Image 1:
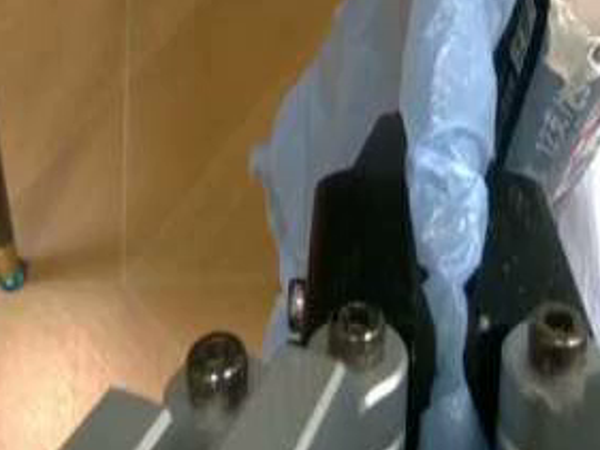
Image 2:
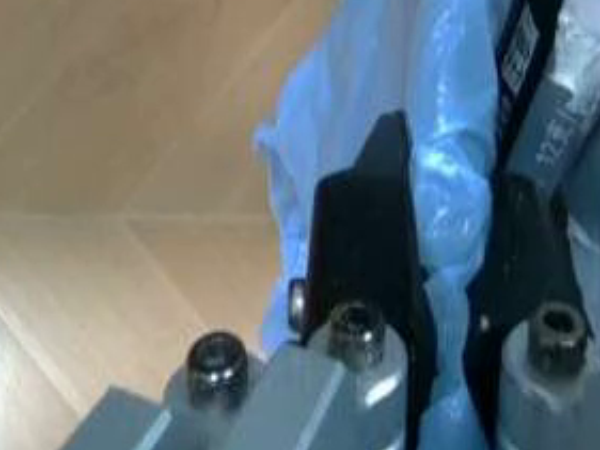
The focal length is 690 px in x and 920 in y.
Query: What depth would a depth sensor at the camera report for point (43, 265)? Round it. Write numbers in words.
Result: Seventy-nine centimetres.
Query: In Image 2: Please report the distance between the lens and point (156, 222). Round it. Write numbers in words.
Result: Eighty-two centimetres.
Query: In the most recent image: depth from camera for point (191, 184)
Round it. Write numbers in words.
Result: Eighty-four centimetres.
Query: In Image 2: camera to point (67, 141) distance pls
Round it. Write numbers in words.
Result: Eighty-two centimetres.
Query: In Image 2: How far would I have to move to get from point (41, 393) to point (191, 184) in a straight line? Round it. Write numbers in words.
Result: Twenty-three centimetres.
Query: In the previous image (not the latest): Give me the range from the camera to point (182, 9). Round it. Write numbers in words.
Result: Ninety-two centimetres.
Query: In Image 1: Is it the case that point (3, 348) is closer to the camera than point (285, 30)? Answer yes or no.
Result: Yes.
